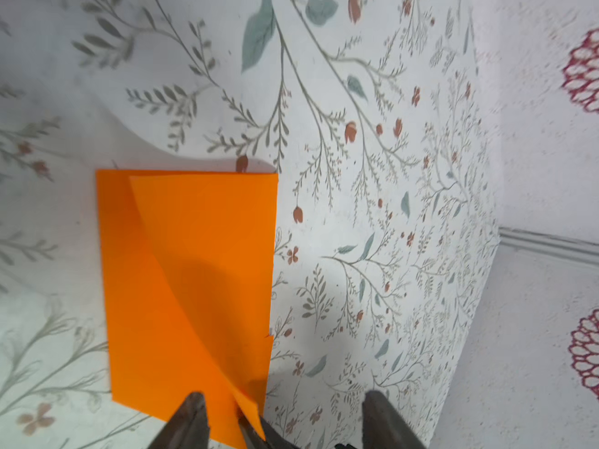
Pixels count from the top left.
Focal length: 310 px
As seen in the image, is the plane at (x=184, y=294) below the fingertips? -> no
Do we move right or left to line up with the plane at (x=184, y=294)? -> left
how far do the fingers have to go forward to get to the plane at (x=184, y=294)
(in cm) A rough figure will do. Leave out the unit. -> 6
